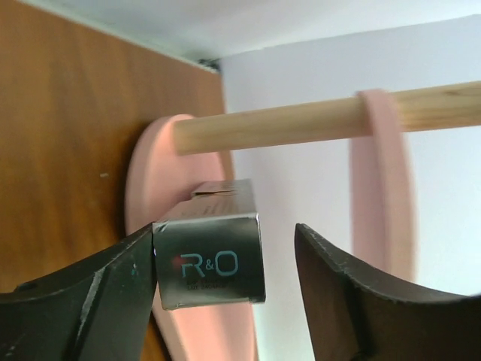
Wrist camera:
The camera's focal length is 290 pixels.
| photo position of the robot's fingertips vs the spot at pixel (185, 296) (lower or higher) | Higher |
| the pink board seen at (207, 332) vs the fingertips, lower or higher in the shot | Lower |
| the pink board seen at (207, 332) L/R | Left |
